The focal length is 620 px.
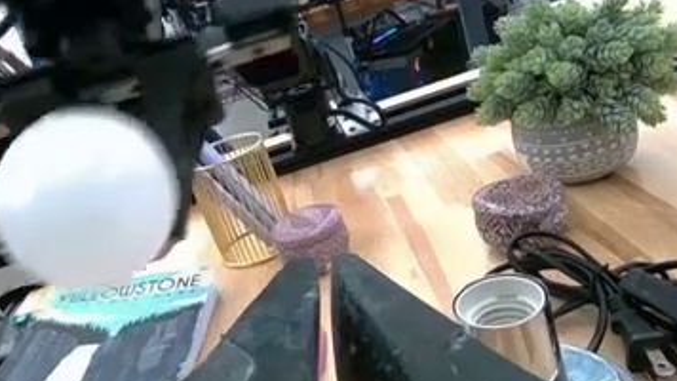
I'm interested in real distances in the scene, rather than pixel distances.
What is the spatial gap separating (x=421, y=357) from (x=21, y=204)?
0.505ft

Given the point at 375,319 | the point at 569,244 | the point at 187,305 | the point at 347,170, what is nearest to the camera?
the point at 375,319

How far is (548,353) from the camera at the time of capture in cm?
25.5

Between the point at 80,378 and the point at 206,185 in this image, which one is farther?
the point at 206,185

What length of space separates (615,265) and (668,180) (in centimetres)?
11.5

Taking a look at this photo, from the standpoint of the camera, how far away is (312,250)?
0.481 meters

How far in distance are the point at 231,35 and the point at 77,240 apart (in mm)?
126

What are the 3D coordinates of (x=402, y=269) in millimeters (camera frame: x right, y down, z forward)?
(44, 56, 459)

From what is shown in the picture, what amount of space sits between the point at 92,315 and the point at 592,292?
1.205ft

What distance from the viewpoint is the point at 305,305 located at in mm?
85

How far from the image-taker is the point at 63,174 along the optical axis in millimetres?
184

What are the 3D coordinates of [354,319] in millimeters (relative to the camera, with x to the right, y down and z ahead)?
(2, 18, 89)

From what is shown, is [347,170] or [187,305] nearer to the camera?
[187,305]

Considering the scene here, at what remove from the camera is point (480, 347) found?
0.074 m

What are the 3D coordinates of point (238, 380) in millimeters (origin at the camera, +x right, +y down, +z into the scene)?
(-10, 20, 65)

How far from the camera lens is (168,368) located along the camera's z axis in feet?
1.342

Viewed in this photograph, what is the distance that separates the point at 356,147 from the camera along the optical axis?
72.7 centimetres

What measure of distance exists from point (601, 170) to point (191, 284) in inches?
12.89

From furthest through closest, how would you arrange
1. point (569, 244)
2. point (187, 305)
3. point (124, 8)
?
point (187, 305)
point (569, 244)
point (124, 8)

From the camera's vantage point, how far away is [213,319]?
0.471 m

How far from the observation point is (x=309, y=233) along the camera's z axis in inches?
18.89

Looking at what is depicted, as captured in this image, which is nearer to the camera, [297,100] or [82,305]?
[82,305]

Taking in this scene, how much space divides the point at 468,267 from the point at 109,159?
301 mm
